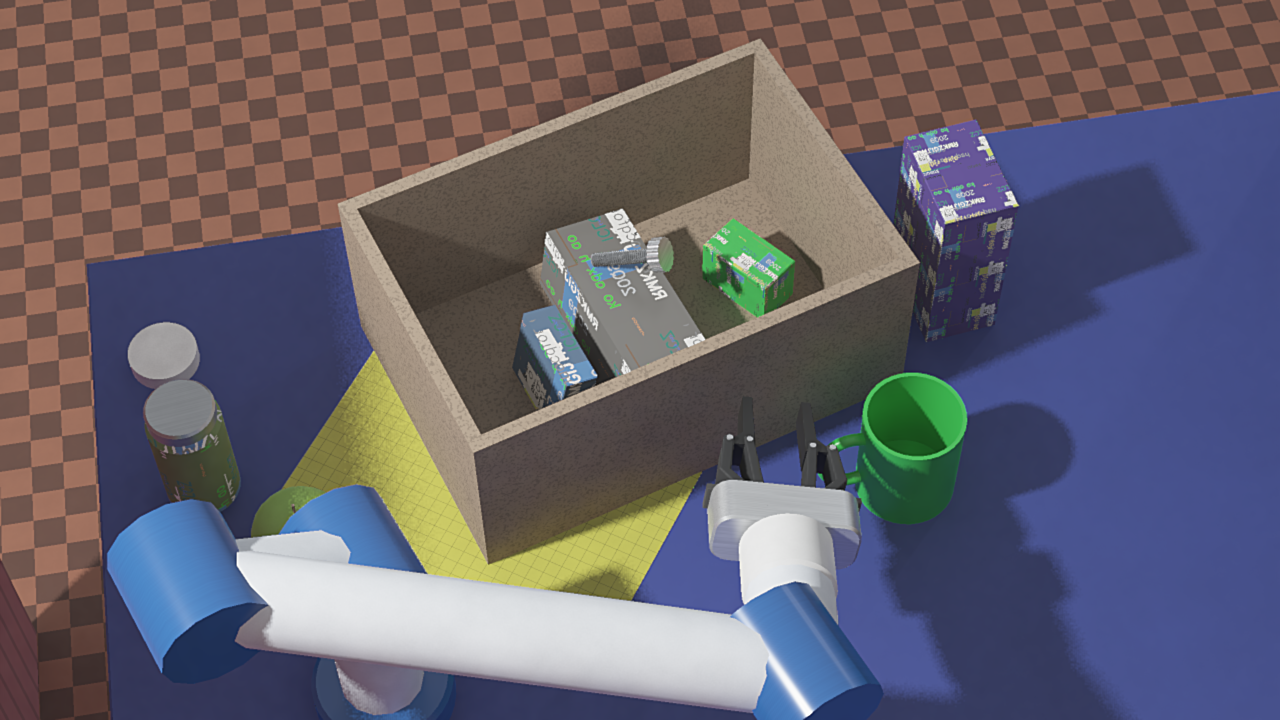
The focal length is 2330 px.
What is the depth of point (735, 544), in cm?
166.9
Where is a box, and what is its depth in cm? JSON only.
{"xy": [955, 227], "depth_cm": 184.4}
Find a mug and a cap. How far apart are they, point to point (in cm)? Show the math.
Mug: at (909, 430), depth ≈ 190.2 cm
Cap: at (163, 354), depth ≈ 195.6 cm
Gap across the image ≈ 62.2 cm
Depth gap = 195.6 − 190.2 = 5.4 cm
Total distance = √(gap across the image² + depth gap²) = √(62.2² + 5.4²) = 62.4 cm
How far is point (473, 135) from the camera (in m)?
2.945
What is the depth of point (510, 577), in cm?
185.0
